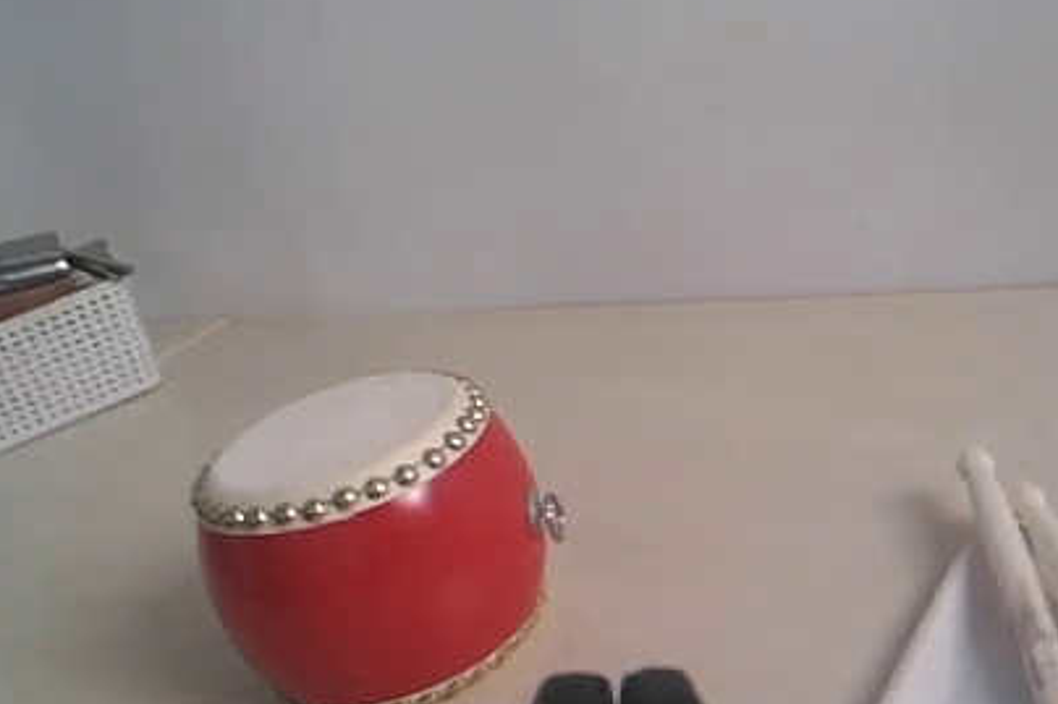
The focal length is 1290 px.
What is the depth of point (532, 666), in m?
0.523
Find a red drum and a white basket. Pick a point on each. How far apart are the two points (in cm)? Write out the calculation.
Red drum: at (375, 519), depth ≈ 47.5 cm
White basket: at (72, 357), depth ≈ 100.4 cm
Difference in the image plane ≈ 33.4 cm
Depth difference = 100.4 − 47.5 = 52.9 cm
Total distance = √(difference in the image plane² + depth difference²) = √(33.4² + 52.9²) = 62.6 cm
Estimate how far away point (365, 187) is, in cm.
98.5
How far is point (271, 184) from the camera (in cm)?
104.2
